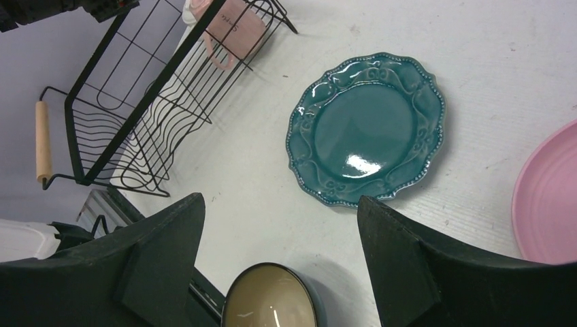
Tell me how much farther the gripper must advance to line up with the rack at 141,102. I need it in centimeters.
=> 25.5 centimeters
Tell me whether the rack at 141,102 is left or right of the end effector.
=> left
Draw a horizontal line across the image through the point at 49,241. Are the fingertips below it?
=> no
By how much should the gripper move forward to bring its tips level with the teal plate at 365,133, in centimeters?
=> 18.6 centimeters
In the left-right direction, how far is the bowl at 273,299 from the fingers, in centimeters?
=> 1.3 centimeters to the left
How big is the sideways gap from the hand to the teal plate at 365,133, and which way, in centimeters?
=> 10.3 centimeters to the right
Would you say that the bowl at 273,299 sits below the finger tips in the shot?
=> yes
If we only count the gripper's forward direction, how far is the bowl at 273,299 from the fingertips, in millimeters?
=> 22 millimeters
